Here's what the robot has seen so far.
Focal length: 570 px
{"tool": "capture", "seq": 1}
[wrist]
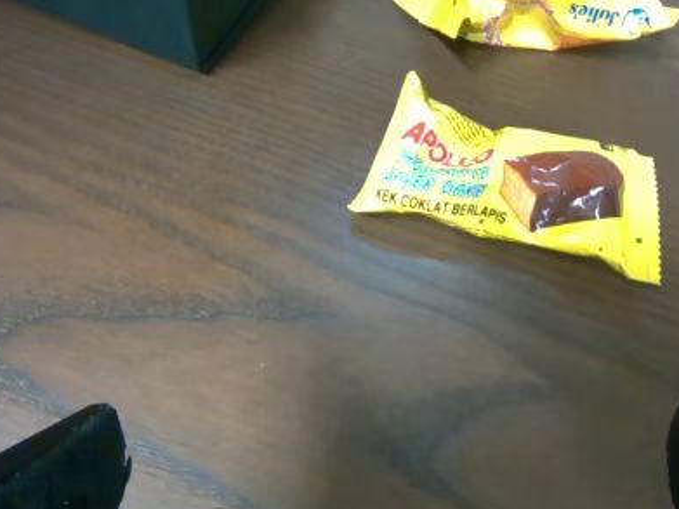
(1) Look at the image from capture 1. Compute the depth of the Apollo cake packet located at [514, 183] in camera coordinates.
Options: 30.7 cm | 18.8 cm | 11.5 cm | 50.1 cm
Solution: 18.8 cm
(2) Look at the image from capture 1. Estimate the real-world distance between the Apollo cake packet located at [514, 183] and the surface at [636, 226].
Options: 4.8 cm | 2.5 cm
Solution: 4.8 cm
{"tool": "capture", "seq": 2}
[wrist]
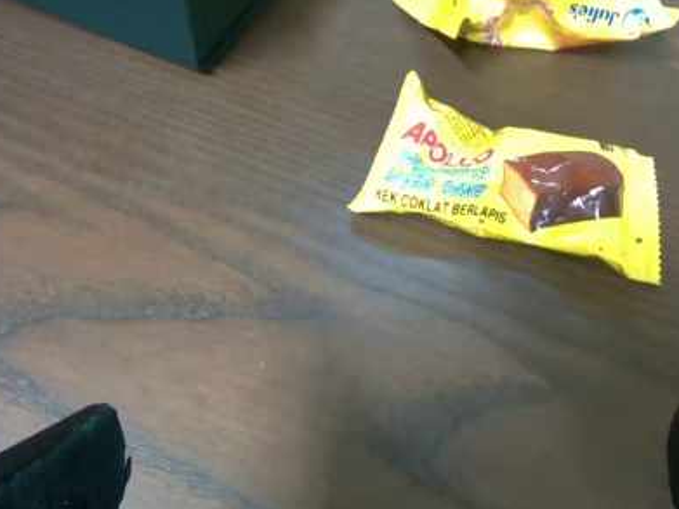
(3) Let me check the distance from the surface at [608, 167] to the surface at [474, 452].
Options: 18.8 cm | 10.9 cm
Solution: 10.9 cm
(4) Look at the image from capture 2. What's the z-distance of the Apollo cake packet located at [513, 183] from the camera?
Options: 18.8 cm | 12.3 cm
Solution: 18.8 cm
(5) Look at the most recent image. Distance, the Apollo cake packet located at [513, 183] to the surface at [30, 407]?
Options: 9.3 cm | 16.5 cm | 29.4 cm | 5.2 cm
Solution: 16.5 cm
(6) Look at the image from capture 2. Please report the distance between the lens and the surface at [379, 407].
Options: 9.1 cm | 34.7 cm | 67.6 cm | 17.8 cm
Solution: 17.8 cm
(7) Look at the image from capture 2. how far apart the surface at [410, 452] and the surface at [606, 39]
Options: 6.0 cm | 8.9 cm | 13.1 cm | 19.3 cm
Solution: 19.3 cm
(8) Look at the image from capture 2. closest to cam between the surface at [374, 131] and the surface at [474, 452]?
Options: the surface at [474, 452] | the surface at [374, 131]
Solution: the surface at [474, 452]
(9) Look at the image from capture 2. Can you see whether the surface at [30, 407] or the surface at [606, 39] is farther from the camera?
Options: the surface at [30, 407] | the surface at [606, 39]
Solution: the surface at [606, 39]
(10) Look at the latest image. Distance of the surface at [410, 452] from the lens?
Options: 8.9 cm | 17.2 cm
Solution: 17.2 cm
